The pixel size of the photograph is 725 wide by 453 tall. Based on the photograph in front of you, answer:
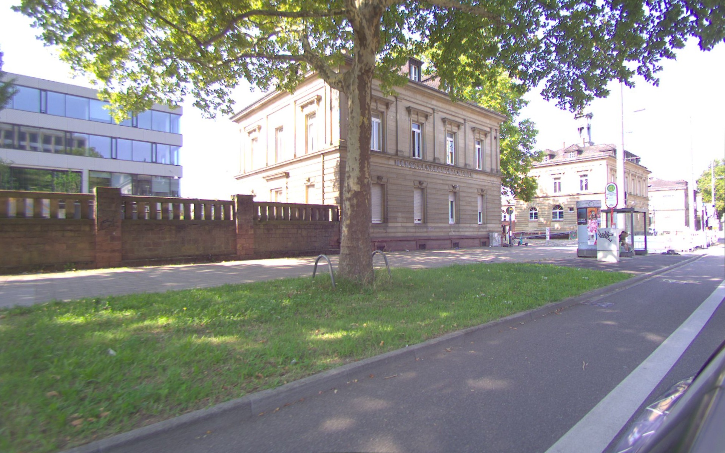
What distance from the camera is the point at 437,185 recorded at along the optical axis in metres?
23.7

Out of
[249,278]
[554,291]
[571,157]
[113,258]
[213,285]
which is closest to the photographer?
[554,291]

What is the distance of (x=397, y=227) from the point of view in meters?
21.3

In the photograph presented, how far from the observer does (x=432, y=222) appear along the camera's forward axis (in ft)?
76.6

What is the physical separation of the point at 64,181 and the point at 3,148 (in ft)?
17.2

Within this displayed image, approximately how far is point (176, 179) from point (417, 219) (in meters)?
34.9

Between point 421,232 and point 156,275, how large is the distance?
15455mm

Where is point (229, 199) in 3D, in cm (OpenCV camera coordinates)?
(-519, -88, 1517)

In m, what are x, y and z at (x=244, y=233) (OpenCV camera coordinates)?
(-4.64, 0.44, 15.31)

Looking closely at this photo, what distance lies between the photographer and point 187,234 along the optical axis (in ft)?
46.0

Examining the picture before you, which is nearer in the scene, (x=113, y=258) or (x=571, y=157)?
(x=113, y=258)

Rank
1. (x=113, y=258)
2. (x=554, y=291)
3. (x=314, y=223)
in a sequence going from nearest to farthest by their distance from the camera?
(x=554, y=291) < (x=113, y=258) < (x=314, y=223)

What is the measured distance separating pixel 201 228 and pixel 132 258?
8.11 feet

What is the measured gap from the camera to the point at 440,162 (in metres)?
23.7

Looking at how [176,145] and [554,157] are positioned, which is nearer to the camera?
[176,145]

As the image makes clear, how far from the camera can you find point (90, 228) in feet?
39.7

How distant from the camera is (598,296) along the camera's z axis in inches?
323

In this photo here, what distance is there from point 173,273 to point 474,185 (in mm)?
21050

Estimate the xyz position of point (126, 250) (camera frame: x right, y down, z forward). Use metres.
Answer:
(-7.85, 0.91, 12.75)

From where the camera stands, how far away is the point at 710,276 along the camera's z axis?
38.1ft

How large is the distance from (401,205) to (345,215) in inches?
536

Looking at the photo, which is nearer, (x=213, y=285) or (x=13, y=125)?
(x=213, y=285)

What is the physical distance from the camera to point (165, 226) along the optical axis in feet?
44.5
